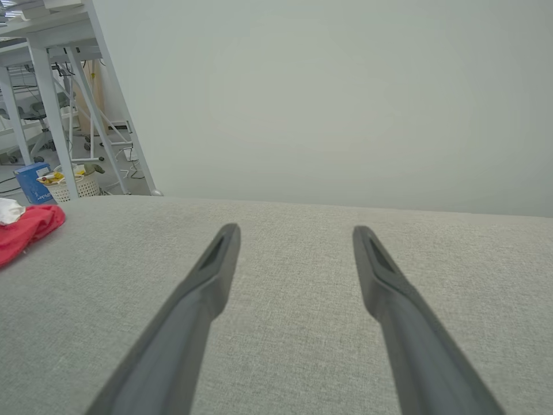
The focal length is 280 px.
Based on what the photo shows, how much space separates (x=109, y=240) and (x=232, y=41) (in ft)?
1.48

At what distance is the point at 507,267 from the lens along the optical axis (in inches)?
10.91

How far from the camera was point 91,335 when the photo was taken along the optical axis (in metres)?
0.26

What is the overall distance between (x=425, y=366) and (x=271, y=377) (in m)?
0.18

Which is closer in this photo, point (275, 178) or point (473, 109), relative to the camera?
point (473, 109)

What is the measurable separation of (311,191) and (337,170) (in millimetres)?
87

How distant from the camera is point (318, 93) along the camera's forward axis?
22.47 inches

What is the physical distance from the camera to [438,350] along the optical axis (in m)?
0.06

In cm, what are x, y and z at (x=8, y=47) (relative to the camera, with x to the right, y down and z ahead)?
(-126.0, -75.2, 129.7)

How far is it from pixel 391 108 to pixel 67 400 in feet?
1.98

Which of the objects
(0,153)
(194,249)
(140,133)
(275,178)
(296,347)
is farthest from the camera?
(0,153)

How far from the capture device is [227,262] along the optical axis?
94 mm

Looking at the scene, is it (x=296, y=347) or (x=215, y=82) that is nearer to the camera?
(x=296, y=347)

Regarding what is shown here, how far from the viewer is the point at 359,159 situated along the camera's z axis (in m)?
0.61

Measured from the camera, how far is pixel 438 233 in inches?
13.61

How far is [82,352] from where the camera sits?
0.815 feet

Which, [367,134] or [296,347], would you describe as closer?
[296,347]

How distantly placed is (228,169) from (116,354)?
0.56m

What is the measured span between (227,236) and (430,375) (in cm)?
7.2

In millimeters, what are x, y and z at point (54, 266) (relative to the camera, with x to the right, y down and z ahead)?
(-285, 75, 366)

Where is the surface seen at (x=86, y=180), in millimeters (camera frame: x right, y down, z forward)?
(-955, -138, 1441)

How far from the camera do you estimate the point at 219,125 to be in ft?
2.27

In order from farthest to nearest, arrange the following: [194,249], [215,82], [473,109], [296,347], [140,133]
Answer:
1. [140,133]
2. [215,82]
3. [473,109]
4. [194,249]
5. [296,347]
